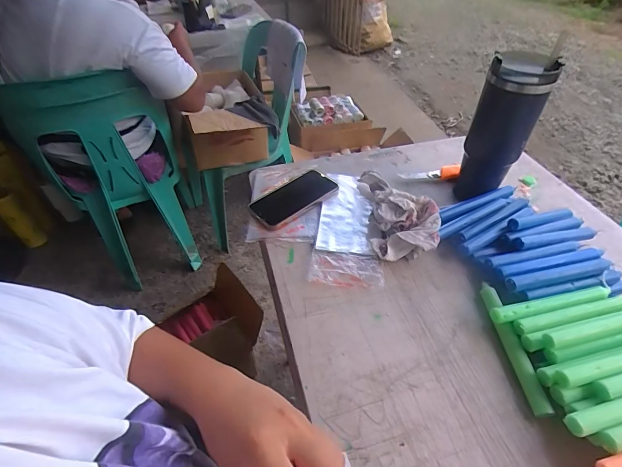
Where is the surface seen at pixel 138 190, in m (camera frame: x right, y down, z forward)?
(-0.553, -0.138, 1.104)

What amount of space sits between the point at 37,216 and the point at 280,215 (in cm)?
147.3

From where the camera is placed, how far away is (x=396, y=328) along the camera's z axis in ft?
1.456

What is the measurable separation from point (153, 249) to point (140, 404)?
135.8 centimetres

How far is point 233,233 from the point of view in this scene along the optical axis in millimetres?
1557

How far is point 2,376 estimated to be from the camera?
19.0 centimetres

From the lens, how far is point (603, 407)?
0.336m

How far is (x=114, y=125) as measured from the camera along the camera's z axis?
2.997 ft

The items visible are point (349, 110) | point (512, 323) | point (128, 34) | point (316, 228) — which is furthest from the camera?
point (349, 110)

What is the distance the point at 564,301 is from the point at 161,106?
0.988 metres

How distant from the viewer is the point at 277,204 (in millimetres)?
604

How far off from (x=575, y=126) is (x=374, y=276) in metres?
2.437

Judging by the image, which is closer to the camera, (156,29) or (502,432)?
(502,432)

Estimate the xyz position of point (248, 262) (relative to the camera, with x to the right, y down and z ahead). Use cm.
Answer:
(-26.5, 12.3, 145.0)

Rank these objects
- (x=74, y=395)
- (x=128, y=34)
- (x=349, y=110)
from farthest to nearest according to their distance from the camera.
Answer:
(x=349, y=110) > (x=128, y=34) > (x=74, y=395)

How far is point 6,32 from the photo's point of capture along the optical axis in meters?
0.756

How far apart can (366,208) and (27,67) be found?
0.830 meters

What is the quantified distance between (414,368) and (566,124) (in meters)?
2.477

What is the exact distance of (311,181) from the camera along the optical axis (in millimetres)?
646

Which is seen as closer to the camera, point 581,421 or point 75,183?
point 581,421

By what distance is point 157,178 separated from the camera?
112.5cm

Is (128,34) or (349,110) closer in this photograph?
(128,34)

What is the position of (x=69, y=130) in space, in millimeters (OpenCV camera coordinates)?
(-618, -264, 882)
